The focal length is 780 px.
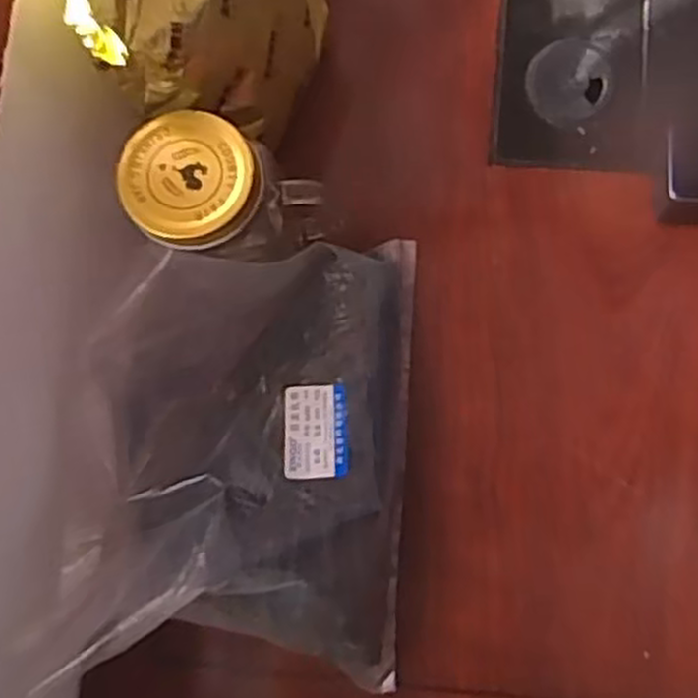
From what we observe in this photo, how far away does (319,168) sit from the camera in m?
0.54

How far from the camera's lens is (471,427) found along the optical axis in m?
0.49

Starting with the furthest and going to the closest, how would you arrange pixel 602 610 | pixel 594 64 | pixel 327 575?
pixel 594 64 > pixel 602 610 > pixel 327 575

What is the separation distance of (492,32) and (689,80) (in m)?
0.14

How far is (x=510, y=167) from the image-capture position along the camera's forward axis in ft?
1.71

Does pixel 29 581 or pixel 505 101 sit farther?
pixel 505 101

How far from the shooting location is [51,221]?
0.47 meters

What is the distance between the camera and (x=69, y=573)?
0.44 metres

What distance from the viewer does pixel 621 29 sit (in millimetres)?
517

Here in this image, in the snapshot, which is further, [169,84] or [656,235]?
[656,235]

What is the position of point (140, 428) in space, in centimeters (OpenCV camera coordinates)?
(-10.9, 4.2, 44.4)

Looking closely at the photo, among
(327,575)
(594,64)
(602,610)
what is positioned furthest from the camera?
(594,64)

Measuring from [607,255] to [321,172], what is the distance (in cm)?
20.4

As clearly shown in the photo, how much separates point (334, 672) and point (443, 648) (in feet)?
0.23

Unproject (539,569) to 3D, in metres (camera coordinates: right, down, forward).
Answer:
(0.120, 0.137, 0.478)

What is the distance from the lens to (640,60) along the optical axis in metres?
0.51

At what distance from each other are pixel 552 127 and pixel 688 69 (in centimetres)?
10.5

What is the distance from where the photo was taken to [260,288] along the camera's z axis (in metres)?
0.48

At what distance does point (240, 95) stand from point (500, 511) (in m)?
0.30

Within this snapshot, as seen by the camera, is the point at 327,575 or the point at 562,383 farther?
the point at 562,383

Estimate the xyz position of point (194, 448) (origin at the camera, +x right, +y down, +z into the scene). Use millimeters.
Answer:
(-82, 54, 449)

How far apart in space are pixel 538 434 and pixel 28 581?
29.6 centimetres

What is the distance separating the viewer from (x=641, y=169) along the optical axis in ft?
1.65
